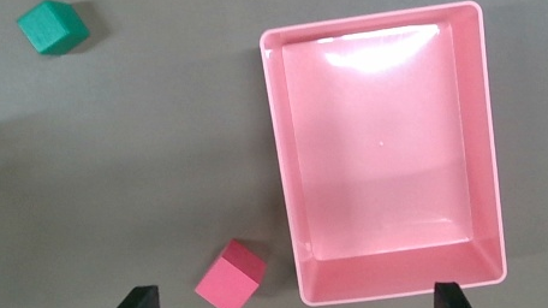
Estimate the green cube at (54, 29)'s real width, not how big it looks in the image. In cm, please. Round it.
6 cm.
